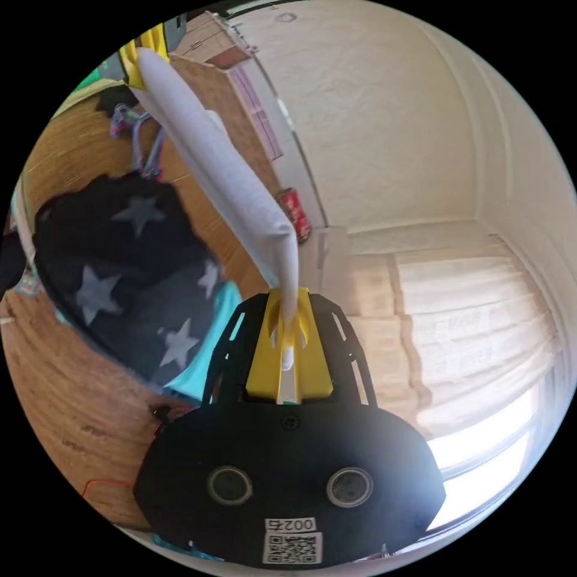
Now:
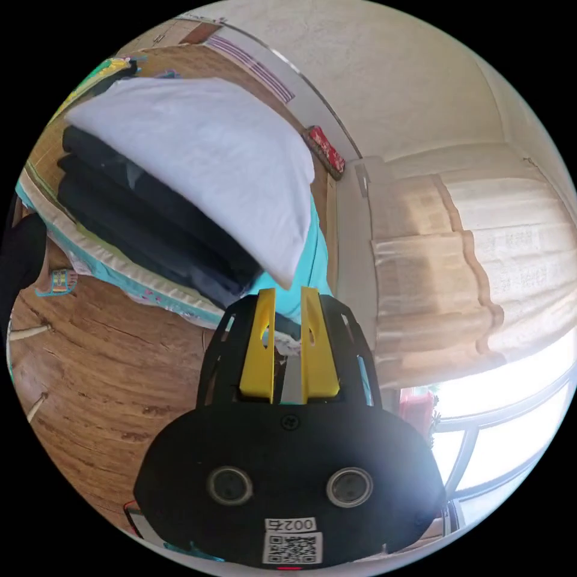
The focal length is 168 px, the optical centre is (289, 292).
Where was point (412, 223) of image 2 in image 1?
[355, 302]
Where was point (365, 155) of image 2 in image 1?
[331, 224]
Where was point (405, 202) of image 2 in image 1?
[354, 280]
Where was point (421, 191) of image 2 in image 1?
[373, 269]
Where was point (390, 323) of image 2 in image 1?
hidden
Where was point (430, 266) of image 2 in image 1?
[363, 347]
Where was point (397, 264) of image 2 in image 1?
hidden
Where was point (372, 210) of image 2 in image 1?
[322, 283]
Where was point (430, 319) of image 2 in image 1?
hidden
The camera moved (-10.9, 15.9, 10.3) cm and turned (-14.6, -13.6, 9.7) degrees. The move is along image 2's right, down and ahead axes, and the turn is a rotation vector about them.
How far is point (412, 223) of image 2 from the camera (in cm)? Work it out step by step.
Same point in image 1: (355, 302)
Lens distortion: too large to triangulate
Depth by eye ≈ 96.2 cm
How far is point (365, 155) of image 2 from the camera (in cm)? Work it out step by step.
Same point in image 1: (331, 224)
Lens distortion: too large to triangulate
Depth by eye ≈ 156.3 cm
